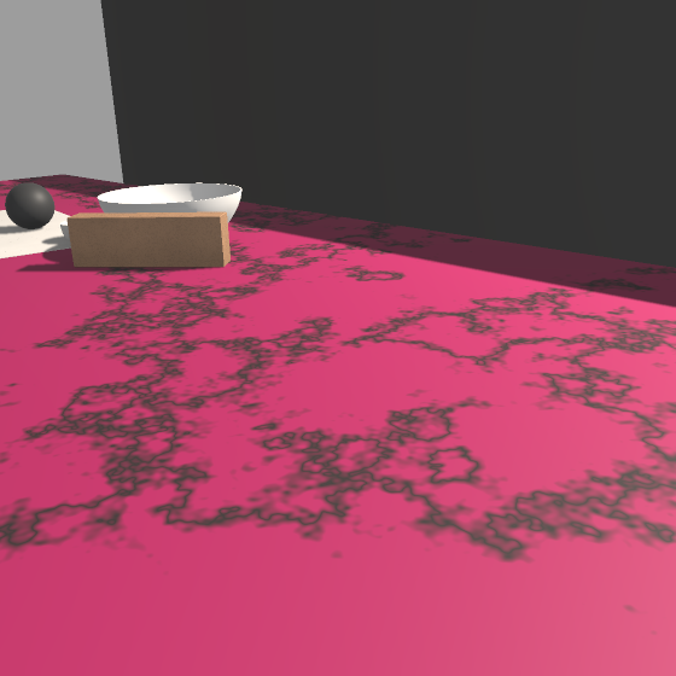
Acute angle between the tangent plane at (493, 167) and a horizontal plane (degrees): 90
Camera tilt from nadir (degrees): 71
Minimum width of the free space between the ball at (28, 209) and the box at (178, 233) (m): 0.234
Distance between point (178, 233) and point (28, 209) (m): 0.350
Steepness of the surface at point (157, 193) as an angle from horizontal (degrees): 71
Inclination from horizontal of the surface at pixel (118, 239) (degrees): 90
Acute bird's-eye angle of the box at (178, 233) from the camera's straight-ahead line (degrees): 83
